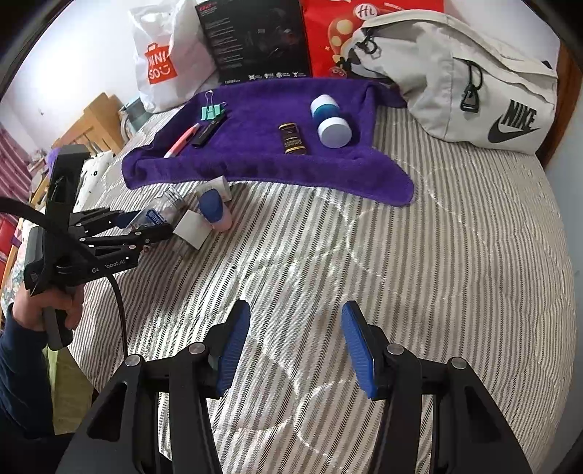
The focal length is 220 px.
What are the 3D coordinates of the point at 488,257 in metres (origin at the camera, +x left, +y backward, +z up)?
(-0.189, -0.161, -0.009)

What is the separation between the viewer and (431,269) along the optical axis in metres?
0.17

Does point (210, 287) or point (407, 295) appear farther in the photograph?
point (210, 287)

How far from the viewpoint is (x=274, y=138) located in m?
0.27

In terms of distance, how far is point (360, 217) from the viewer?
200 millimetres

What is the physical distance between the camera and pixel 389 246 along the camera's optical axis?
0.18 metres

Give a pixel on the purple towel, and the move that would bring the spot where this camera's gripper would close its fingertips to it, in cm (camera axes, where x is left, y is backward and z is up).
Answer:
(254,160), offset (4.2, -8.0, 12.4)

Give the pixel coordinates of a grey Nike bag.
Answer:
(473,84)

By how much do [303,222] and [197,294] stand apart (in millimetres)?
120

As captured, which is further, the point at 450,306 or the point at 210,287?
the point at 210,287

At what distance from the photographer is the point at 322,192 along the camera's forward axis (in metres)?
0.22

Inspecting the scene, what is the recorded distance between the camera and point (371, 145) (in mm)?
197

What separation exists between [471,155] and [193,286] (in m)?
0.38

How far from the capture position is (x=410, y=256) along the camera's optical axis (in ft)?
0.58

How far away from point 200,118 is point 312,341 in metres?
0.41

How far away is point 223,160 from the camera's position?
21.8cm

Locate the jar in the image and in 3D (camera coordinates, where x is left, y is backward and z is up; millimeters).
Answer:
(164, 209), at (148, -217, 43)

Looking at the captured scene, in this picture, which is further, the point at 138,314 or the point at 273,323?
the point at 138,314

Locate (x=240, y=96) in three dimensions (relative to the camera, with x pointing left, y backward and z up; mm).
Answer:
(101, -329, 274)

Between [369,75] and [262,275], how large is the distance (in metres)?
0.37
